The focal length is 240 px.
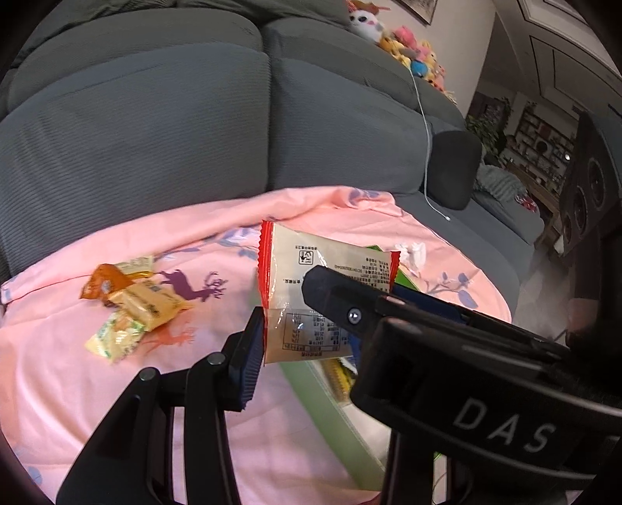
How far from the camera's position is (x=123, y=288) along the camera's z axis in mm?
227

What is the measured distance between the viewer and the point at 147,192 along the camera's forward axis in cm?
32.5

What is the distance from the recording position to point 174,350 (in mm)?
235

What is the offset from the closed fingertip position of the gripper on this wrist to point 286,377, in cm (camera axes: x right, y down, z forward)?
(-2.8, 10.4, 11.2)

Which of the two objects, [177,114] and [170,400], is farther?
[177,114]

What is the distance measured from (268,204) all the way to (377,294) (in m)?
0.394

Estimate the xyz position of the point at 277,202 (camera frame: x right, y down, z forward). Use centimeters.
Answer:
(-6.6, -10.1, 45.0)

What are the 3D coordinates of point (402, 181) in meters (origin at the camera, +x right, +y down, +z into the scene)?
(0.315, -0.253, 0.757)

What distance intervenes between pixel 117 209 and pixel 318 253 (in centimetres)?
37.8

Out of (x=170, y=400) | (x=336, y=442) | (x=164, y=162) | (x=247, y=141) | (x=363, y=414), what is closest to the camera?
(x=170, y=400)

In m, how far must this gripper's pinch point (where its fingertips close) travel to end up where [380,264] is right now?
0.052

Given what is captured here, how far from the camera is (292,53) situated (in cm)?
44.9

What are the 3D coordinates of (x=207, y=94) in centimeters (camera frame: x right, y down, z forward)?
(-18.0, -27.8, 31.7)

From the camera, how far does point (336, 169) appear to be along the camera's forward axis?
1.883 ft

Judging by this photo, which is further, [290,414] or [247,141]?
[247,141]

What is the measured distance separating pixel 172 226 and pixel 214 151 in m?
0.156

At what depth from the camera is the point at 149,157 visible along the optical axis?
30.4cm

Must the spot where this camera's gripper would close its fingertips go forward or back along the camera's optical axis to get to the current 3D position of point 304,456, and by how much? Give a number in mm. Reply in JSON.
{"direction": "forward", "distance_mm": 45}

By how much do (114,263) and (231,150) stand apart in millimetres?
297

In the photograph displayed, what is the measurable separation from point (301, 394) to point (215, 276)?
0.209 metres

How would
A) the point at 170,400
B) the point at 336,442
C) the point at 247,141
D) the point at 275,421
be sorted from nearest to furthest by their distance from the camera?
the point at 170,400
the point at 336,442
the point at 275,421
the point at 247,141

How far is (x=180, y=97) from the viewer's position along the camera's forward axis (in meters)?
0.290

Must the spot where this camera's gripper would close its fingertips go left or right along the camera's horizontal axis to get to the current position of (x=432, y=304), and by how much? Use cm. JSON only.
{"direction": "right", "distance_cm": 7.1}

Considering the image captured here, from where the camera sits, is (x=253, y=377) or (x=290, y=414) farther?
(x=290, y=414)

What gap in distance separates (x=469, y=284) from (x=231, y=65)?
66.4cm

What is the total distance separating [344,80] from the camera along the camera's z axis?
49.4 cm

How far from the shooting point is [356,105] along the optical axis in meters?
0.518
